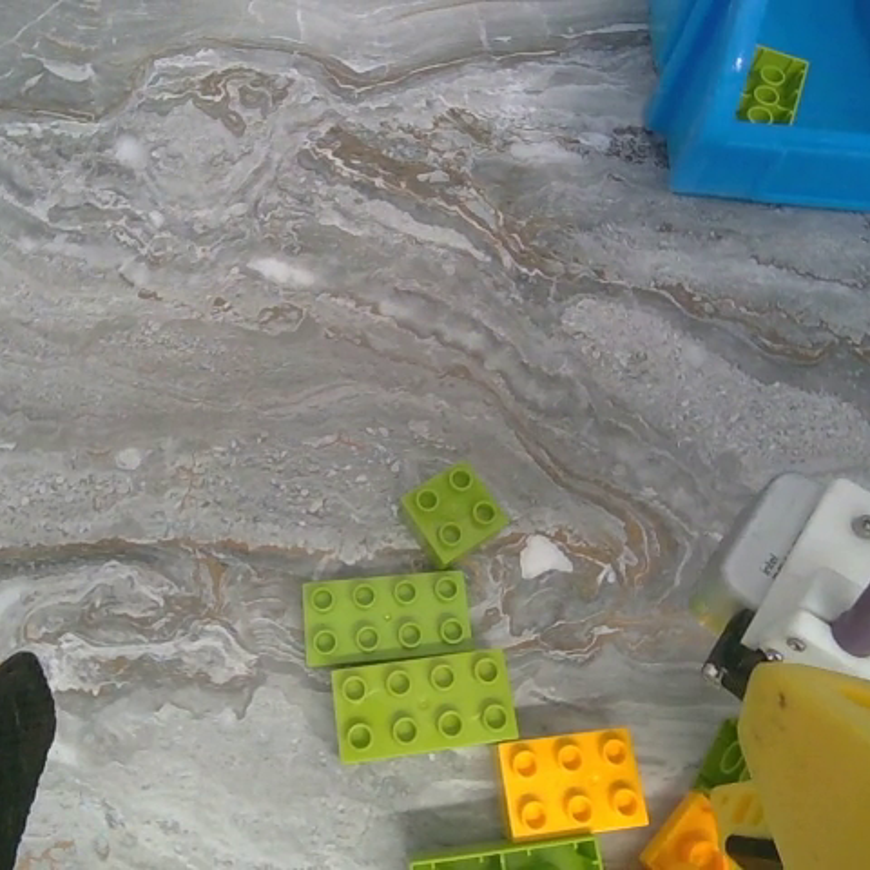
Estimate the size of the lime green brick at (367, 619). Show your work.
Actual size ≈ 6.3 cm
Edges: (305, 625), (468, 611)
Size in pixels = √((468 − 305)² + (625 − 611)²) = 164 px
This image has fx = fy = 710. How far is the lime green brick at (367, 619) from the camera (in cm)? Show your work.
Depth = focal length × actual size ÷ size in pixels = 710 × 6.3 ÷ 164 = 27.3 cm
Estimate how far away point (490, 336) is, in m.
0.335
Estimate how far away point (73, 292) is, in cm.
33.5
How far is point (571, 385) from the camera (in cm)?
32.7
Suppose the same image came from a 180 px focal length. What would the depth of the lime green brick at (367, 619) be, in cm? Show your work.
Depth = focal length × actual size ÷ size in pixels = 180 × 6.3 ÷ 164 = 6.9 cm
